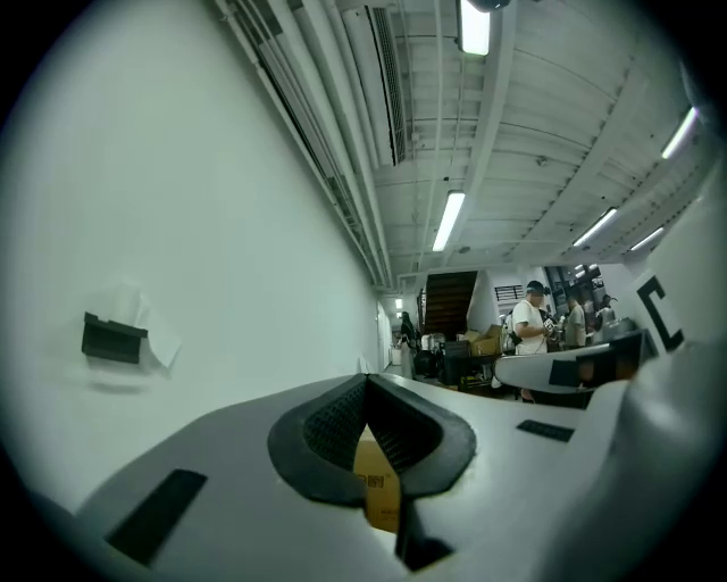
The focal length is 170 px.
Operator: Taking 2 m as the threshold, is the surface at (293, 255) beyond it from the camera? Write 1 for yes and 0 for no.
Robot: 0
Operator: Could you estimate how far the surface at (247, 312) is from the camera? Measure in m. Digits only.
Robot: 0.68
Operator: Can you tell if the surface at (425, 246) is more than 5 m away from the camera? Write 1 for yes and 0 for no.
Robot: 0
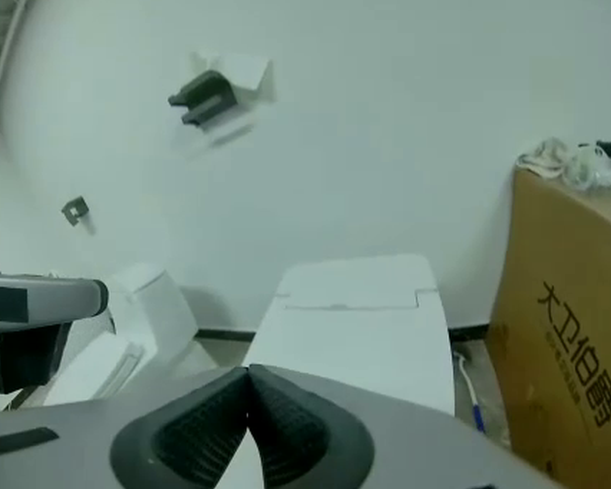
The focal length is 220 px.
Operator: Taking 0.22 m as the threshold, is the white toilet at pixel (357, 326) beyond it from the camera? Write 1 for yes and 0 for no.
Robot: 1
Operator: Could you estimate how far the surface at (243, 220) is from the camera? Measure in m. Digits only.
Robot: 0.75
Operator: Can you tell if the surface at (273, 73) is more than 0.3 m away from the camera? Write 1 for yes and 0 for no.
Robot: 1
